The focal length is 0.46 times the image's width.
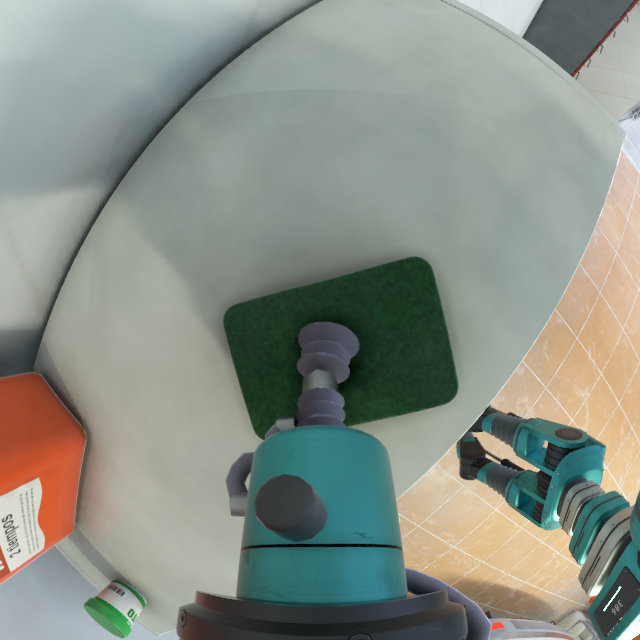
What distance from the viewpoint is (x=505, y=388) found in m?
1.27

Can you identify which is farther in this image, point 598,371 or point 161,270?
point 598,371

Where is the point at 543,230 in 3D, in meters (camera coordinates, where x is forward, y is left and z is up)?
(0.138, -0.137, 0.055)

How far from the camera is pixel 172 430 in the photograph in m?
0.16

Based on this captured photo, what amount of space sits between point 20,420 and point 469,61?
1.361 ft

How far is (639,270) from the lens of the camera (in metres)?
1.13

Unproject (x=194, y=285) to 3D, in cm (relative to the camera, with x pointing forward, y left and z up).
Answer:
(15.9, 7.3, 2.0)

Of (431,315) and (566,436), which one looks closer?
(431,315)

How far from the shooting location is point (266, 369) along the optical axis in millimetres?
124

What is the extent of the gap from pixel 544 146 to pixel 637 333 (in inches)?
88.23

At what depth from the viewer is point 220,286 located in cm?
15.8

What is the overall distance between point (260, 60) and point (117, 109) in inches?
4.23

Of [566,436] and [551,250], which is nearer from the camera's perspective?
[551,250]

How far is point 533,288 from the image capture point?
0.14m

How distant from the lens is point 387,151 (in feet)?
0.48

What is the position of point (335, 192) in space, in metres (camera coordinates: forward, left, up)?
(0.150, -0.008, 0.070)

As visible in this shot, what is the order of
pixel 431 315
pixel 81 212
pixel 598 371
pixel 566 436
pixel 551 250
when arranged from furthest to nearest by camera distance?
pixel 598 371, pixel 566 436, pixel 81 212, pixel 551 250, pixel 431 315

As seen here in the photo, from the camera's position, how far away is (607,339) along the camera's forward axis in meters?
1.18

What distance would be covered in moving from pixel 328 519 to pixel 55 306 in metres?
0.26

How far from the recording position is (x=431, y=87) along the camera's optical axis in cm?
14.2

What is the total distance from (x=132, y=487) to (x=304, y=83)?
1.040ft

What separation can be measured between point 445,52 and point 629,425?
8.286ft

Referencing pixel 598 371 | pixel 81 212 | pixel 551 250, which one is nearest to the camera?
pixel 551 250
